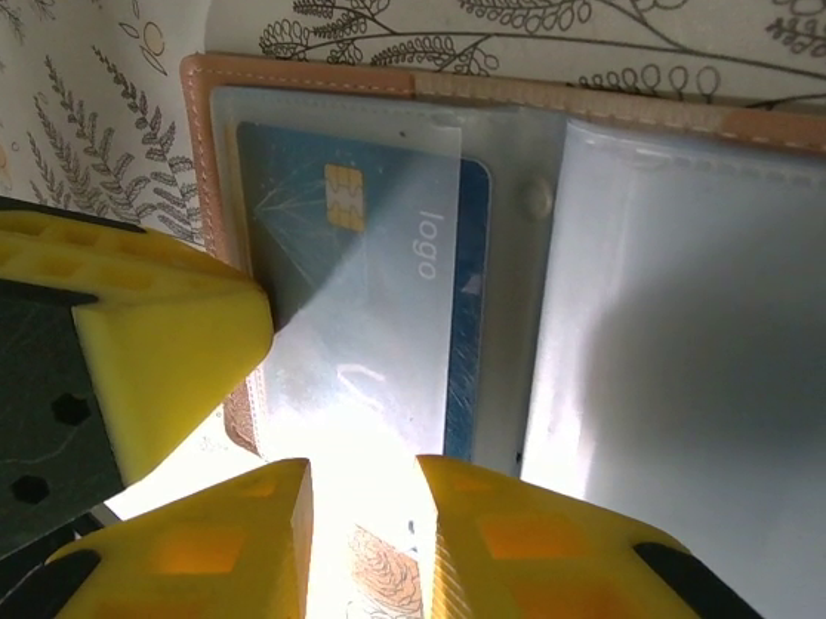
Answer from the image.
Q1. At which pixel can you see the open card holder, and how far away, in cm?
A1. <324, 74>, 10.2 cm

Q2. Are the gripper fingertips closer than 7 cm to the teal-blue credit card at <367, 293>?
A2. Yes.

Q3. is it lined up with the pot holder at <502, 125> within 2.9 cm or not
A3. I don't see the pot holder anywhere in the frame.

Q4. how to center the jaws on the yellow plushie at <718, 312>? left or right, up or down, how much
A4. I can't tell, because I don't see any yellow plushie.

